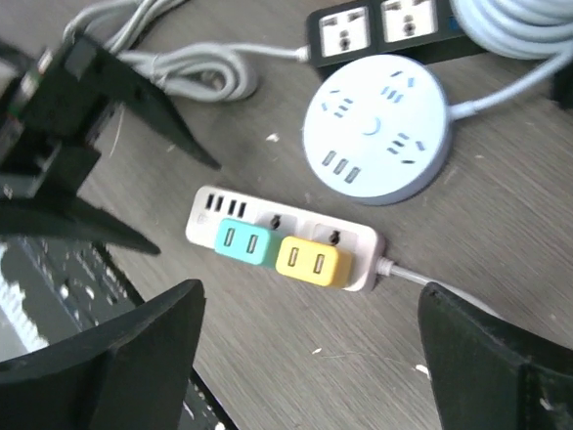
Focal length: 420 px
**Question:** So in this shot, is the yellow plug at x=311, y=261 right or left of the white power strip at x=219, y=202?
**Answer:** Right.

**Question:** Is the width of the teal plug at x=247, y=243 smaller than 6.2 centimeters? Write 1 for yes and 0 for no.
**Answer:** 1

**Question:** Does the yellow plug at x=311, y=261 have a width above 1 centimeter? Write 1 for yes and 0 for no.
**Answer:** 1

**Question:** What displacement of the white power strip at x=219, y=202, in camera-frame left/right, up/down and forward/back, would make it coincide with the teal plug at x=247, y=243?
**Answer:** 3.4 centimeters right, 3.3 centimeters down and 6.5 centimeters back.

